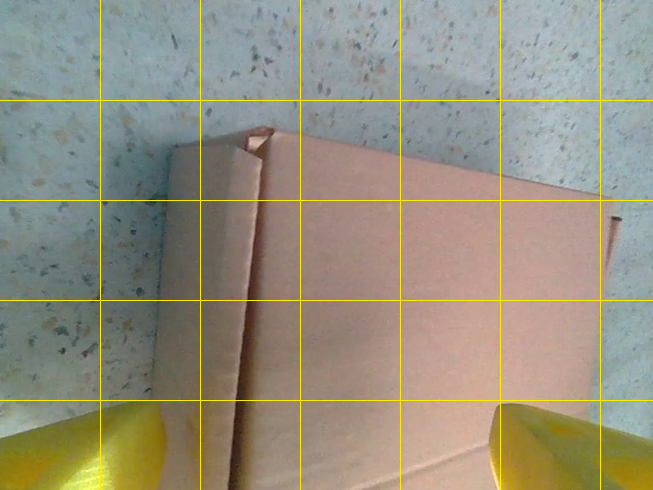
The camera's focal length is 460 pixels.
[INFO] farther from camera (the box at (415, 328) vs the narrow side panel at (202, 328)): The box
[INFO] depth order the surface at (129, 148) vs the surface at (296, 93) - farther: The surface at (296, 93)
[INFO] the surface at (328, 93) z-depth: 139 millimetres
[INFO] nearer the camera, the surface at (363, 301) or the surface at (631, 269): The surface at (363, 301)
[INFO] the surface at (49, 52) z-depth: 93 millimetres
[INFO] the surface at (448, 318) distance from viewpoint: 123 millimetres
